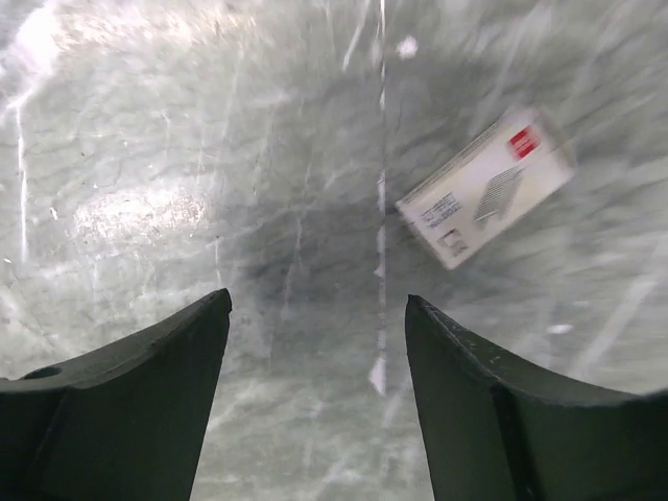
| line length the box seen at (485, 188) to pixel (442, 101) | 3.5 cm |
| distance camera to the box seen at (485, 188) | 14.4 cm |
| camera range to pixel (588, 96) | 15.0 cm |
